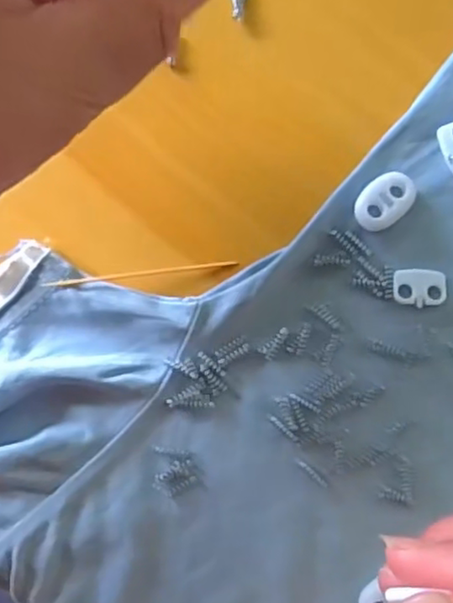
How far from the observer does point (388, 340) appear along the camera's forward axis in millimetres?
216

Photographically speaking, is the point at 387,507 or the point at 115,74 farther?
the point at 387,507

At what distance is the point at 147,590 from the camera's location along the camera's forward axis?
0.711 ft

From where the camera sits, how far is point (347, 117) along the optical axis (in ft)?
0.736

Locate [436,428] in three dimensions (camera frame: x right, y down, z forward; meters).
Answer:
(0.071, 0.043, 0.215)

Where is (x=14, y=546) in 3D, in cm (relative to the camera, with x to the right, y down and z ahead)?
(-6.8, 8.0, 21.6)

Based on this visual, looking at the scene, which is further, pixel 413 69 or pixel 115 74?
pixel 413 69

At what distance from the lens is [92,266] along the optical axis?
226 mm

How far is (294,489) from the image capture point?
217 mm

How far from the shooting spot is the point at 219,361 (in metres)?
0.218

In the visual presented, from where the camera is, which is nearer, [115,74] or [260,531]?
[115,74]

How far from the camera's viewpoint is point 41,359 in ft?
0.717

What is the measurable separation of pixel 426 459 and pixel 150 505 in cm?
9.4

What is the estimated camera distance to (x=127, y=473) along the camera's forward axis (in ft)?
0.716

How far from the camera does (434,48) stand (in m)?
0.223

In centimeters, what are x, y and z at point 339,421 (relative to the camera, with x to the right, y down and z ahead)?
(3.8, 4.0, 21.6)

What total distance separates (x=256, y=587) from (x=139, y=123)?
0.162 meters

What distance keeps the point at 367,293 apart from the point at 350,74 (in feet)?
0.255

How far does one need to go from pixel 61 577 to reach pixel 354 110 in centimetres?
18.6

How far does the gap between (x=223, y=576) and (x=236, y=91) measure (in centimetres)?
16.5

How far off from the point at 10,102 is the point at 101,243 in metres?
0.098
